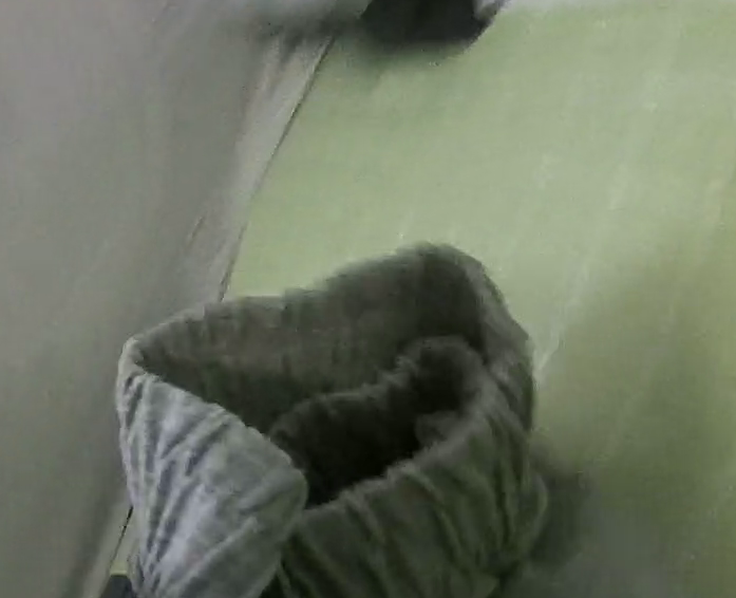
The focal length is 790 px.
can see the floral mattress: No.
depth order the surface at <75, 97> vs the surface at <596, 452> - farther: The surface at <75, 97>.
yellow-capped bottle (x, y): Not visible.
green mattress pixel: <706, 299>
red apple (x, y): Not found.
